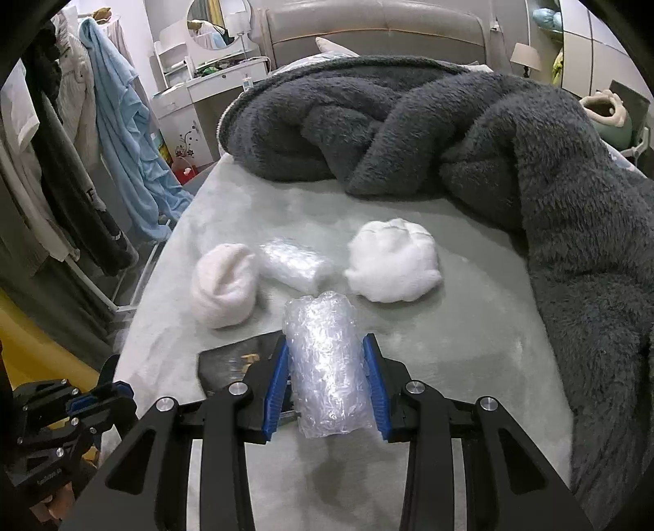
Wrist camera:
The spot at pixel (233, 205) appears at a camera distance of 0.322 meters.
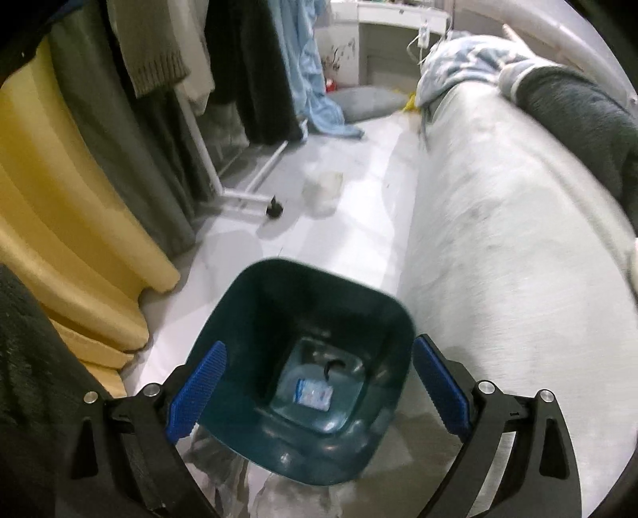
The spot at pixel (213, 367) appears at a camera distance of 0.095 meters.
